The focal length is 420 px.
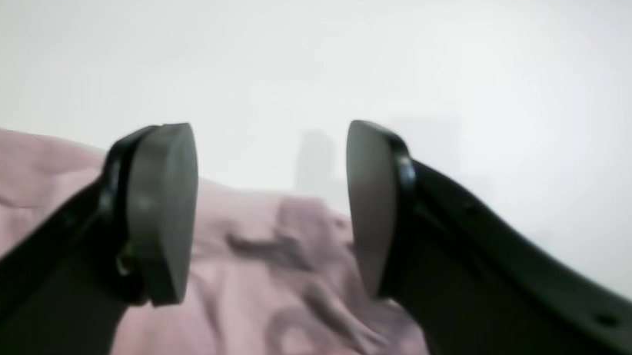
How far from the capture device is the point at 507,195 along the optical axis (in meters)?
0.287

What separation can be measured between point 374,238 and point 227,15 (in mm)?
251

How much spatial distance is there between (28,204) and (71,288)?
241mm

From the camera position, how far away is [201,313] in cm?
25.4

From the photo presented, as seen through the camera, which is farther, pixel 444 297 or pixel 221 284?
pixel 221 284

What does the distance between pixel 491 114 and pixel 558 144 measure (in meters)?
0.047

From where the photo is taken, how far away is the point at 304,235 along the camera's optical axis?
0.271 metres

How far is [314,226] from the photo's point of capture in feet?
0.895

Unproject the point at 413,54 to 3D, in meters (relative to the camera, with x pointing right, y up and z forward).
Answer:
(0.067, 0.086, 0.302)

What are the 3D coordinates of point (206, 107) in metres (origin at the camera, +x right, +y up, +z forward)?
(-0.076, 0.048, 0.282)

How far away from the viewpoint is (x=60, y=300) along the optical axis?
6.5cm

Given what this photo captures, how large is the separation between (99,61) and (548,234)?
32.2 centimetres

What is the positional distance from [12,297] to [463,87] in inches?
11.54

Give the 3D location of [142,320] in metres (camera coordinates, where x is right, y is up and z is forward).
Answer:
(-0.107, -0.089, 0.252)

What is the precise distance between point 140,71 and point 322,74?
128mm

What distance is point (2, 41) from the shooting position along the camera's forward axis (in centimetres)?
27.9

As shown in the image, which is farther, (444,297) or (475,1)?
(475,1)

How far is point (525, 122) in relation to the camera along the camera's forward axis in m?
0.298

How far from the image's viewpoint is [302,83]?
291 millimetres

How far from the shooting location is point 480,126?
29.5 cm
